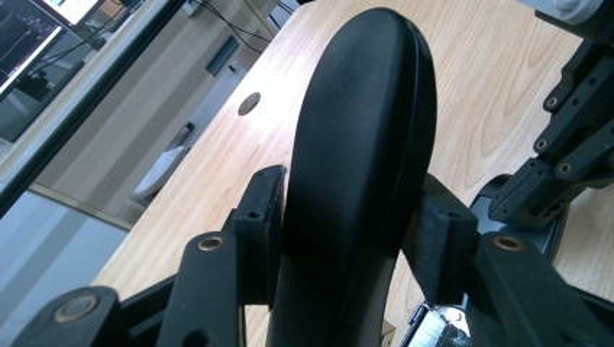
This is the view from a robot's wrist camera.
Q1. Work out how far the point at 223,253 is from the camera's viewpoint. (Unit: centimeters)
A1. Roughly 6.6 centimeters

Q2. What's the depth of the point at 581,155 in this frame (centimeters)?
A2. Roughly 13.9 centimeters

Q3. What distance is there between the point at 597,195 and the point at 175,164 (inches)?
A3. Roughly 79.0 inches

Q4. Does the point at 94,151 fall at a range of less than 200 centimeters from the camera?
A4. Yes

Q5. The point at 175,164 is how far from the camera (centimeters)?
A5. Roughly 193.2 centimeters

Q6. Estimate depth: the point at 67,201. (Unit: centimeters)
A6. Roughly 123.8 centimeters

